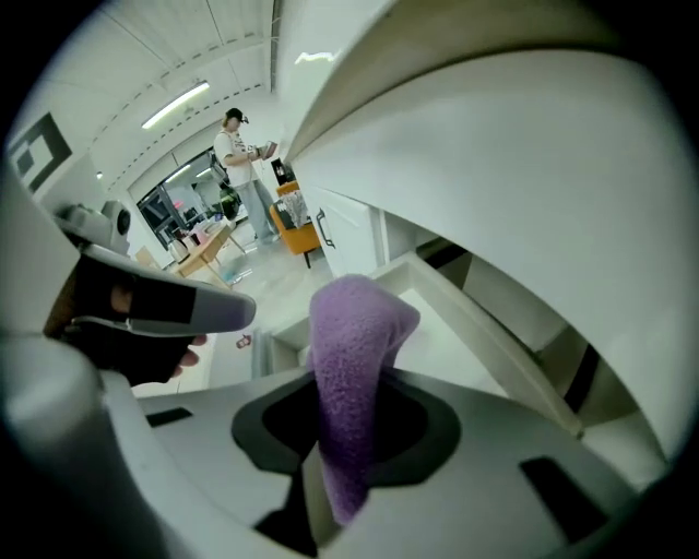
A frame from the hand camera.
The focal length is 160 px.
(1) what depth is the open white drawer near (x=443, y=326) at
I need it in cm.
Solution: 18.7 cm
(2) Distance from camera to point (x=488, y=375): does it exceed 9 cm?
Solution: Yes
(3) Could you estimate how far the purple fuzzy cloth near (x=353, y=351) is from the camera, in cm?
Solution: 8.1 cm
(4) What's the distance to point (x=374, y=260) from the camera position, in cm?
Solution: 23.5 cm
